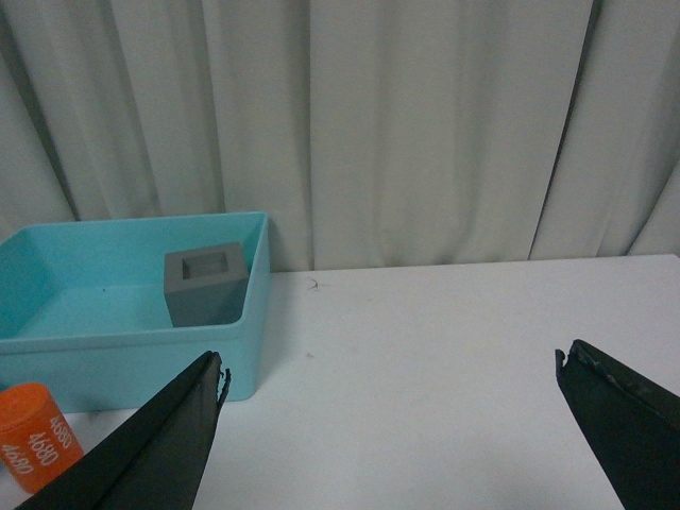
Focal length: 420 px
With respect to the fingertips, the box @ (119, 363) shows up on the left side of the frame.
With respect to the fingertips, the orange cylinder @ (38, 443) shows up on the left side of the frame.
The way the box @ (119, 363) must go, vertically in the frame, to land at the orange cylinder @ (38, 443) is down.
